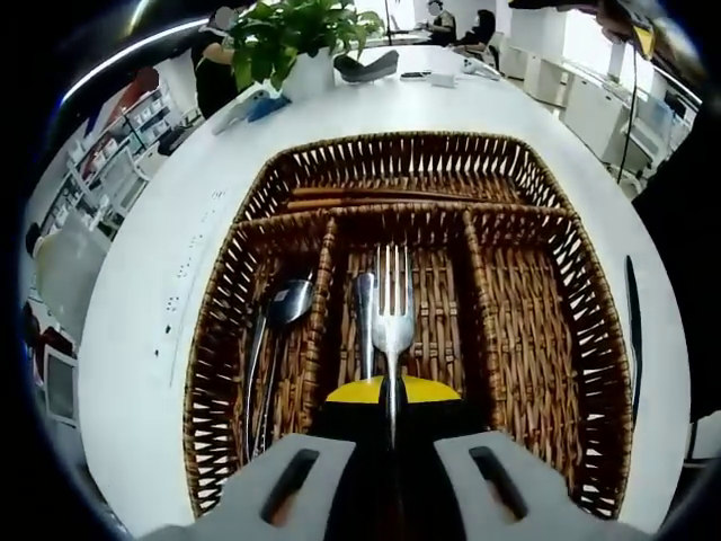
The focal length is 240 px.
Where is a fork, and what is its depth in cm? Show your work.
Location: (391, 331)
Edge pixels: (375, 346), (409, 346)
Apparent size = 409 - 375 = 34 px
Real size ≈ 1.9 cm
Depth = focal length · real size / apparent size = 240 · 1.9 / 34 = 13.4 cm
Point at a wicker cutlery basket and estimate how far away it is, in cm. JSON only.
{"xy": [519, 329], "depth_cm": 13.6}
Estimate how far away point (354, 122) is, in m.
0.317
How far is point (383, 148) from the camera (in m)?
0.198
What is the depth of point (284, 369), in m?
0.140
